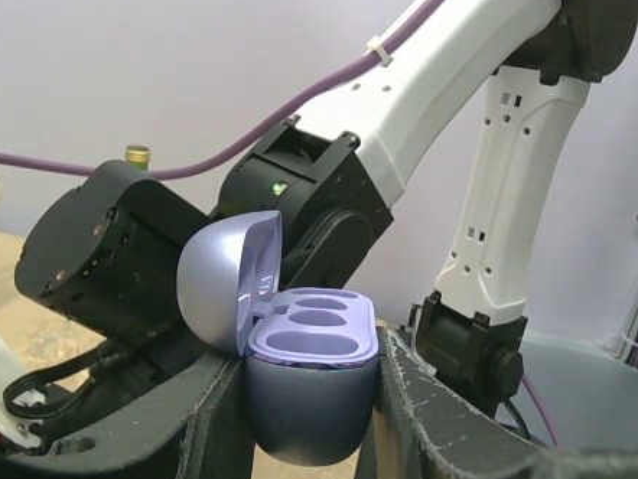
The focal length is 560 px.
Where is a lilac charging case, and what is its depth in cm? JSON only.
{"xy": [306, 341], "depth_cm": 11.8}
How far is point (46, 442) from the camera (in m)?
0.252
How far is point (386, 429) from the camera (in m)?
0.113
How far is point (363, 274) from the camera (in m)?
0.817
